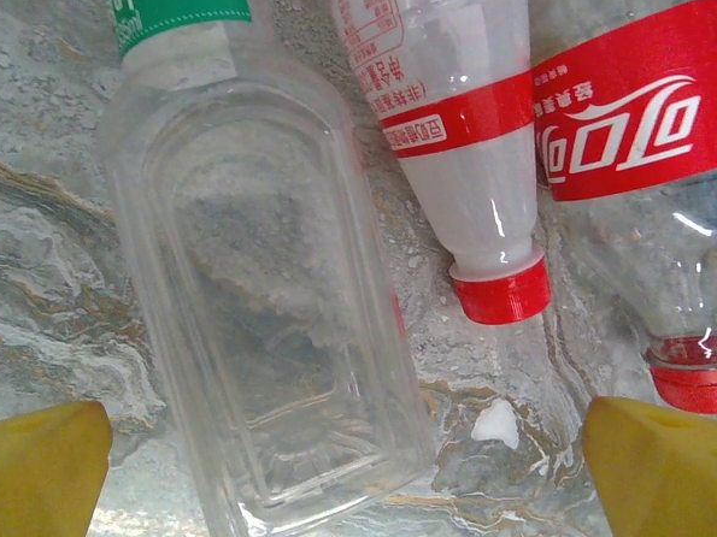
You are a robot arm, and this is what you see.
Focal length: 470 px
If the picture were mirrored vertically, on which side of the red-and-white-labelled bottle at (434, 30) would the red label at (627, 100) show up, right or left?
=> Right
Which way would a fan aimed from the red-and-white label at (421, 124) at the red label at (627, 100) push the air, right or left as seen by the camera?
=> Right
In a top-to-bottom list of what's in the photo, would the red-and-white-labelled bottle at (434, 30) be placed ahead of the red-and-white label at (421, 124)?
=> Yes
